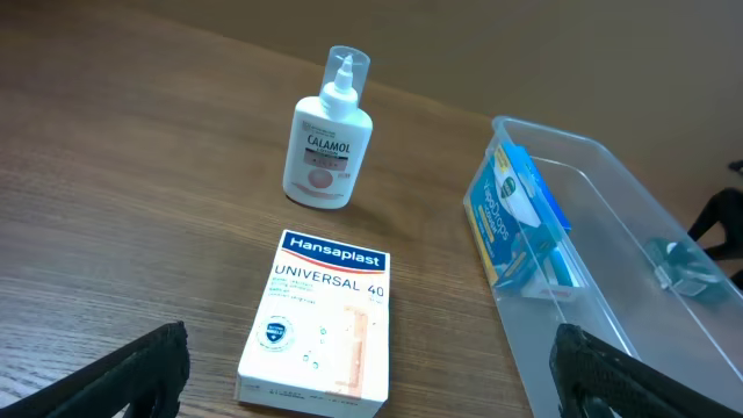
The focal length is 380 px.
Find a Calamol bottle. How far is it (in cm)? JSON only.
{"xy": [331, 125], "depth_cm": 28.7}
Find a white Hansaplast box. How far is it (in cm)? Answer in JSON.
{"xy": [314, 369], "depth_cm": 20.3}
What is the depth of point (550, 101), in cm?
59.4
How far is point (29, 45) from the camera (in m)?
0.411
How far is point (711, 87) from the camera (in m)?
0.561
